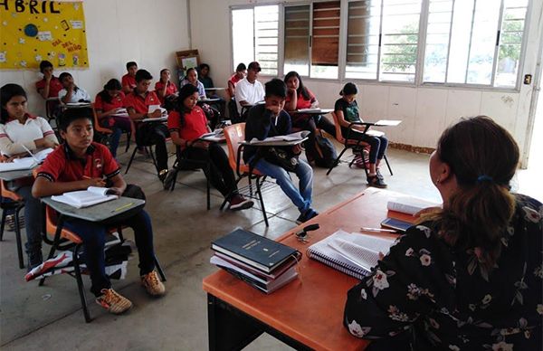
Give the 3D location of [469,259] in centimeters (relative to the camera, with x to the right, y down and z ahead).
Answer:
(44, 19, 89)

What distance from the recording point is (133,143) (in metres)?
6.80

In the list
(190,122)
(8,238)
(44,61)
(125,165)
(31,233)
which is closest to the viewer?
(31,233)

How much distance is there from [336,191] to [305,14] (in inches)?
160

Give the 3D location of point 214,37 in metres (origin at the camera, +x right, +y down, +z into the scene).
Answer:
(-1.20, -2.93, 8.56)

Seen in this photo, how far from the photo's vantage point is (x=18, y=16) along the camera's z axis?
243 inches

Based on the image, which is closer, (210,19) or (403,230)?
(403,230)

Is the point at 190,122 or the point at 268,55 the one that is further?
the point at 268,55

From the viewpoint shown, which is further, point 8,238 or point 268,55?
point 268,55

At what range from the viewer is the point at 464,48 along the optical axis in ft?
18.1

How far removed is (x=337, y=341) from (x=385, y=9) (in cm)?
613

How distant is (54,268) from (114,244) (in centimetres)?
33

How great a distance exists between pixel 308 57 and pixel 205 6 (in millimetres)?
2813

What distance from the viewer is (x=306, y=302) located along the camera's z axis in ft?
3.86

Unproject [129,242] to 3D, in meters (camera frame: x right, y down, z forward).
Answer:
(-0.94, 0.45, 2.68)

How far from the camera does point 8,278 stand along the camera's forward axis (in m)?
2.65

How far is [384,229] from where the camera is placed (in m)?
1.66

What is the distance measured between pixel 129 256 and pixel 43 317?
23.4 inches

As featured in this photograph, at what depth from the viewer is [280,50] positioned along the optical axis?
7.62m

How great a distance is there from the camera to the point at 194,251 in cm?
304

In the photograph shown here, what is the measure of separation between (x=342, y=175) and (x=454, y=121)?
4.02 m

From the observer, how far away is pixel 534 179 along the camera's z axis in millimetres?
4734

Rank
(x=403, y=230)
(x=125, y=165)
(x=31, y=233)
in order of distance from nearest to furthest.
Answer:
1. (x=403, y=230)
2. (x=31, y=233)
3. (x=125, y=165)
